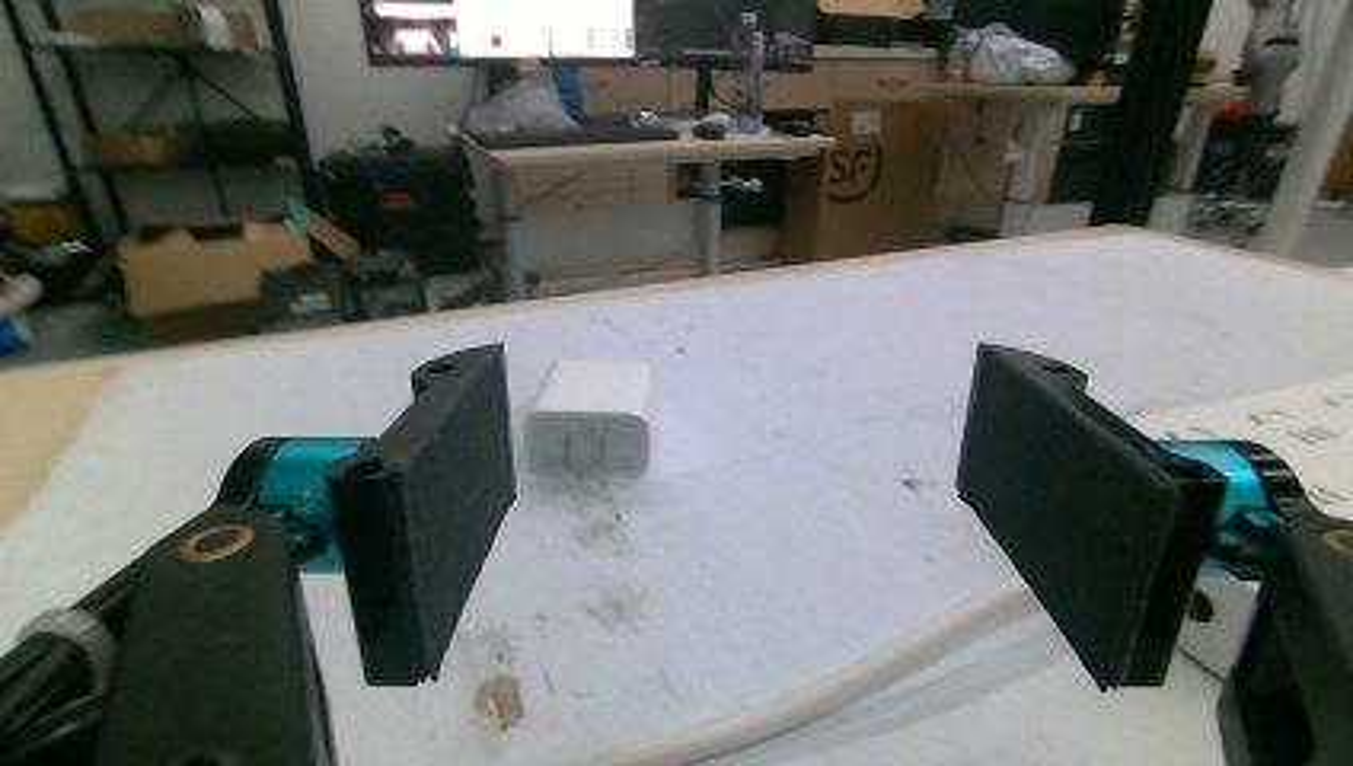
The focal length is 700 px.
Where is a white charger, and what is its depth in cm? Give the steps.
Pixel: (588, 413)
Edge pixels: (528, 418), (649, 418)
Size in the image = 649 - 528 = 121 px
Physical size ≈ 4.6 cm
Distance from the camera = focal length × physical size / size in the image = 700 × 4.6 / 121 = 26.6 cm
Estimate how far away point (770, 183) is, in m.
2.746
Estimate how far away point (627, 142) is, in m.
1.496
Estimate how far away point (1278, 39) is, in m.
2.442
